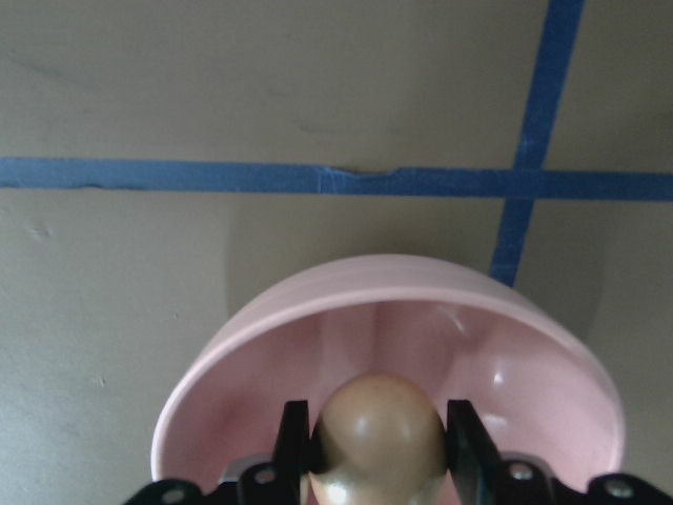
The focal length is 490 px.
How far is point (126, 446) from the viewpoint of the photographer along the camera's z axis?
0.685 feet

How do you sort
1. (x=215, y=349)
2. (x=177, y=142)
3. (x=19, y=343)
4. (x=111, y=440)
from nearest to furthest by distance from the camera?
(x=215, y=349), (x=177, y=142), (x=19, y=343), (x=111, y=440)

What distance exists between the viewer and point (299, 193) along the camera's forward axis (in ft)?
0.506

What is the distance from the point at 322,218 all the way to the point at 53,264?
0.093m

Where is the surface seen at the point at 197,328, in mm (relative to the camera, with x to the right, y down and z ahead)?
(-53, 28, 178)

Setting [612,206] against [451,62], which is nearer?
[451,62]

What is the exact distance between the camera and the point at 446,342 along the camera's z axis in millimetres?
177

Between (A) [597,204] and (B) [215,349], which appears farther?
(A) [597,204]

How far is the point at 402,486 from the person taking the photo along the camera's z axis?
137 mm

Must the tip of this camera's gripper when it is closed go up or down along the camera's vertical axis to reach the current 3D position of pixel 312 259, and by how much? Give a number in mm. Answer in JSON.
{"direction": "up", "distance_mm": 56}

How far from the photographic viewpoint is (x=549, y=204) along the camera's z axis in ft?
0.523

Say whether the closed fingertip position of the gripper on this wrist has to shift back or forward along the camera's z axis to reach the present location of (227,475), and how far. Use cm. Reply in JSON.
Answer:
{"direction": "back", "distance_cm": 4.7}

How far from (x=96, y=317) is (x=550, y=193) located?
0.535 feet

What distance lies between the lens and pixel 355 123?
0.145 m

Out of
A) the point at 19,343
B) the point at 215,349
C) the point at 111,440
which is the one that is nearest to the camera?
the point at 215,349

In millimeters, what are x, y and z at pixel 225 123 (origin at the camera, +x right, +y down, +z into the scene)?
(-34, -38, 144)

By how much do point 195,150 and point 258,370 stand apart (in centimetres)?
7.8

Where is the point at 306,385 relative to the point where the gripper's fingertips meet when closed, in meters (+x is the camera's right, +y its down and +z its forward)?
(-0.025, -0.008, 0.023)

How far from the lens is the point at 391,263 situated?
0.483 feet

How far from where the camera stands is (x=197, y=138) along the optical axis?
14.6 cm

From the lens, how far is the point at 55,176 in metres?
0.150

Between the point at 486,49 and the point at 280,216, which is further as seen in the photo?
the point at 280,216

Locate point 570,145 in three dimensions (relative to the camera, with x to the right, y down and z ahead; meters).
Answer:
(0.071, -0.033, 0.150)

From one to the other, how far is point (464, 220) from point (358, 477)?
0.086 meters

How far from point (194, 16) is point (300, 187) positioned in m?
0.056

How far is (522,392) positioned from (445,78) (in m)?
0.104

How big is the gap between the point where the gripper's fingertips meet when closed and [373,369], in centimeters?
2.6
